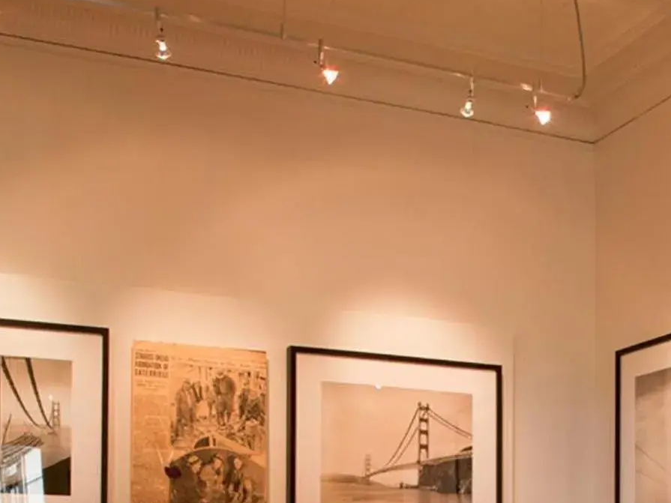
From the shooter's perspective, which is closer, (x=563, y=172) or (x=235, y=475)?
(x=235, y=475)

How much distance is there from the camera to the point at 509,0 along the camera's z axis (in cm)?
638

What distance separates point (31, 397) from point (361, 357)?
168 cm

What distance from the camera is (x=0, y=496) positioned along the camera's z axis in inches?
221

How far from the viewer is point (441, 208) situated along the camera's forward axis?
697 centimetres

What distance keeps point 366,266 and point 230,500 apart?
1.42 metres

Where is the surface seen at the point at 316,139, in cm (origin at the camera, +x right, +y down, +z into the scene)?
(-10, -57, 675)

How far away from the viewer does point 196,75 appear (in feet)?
21.5

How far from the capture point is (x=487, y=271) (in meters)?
7.01

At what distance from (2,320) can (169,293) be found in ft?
2.69

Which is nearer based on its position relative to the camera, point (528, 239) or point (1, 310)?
point (1, 310)

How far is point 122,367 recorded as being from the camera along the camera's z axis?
6.04 meters

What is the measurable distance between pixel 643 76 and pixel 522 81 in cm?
63

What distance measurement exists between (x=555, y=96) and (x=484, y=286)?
3.44ft

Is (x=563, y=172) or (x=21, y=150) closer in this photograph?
(x=21, y=150)

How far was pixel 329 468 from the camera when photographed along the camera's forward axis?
249 inches

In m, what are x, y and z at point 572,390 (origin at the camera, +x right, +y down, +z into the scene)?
(1.29, 0.76, 7.11)

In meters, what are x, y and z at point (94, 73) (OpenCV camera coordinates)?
(-1.15, -0.84, 6.31)

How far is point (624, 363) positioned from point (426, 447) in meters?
1.17

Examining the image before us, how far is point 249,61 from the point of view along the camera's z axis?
6.62 metres

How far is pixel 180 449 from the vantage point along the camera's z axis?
6.04 meters
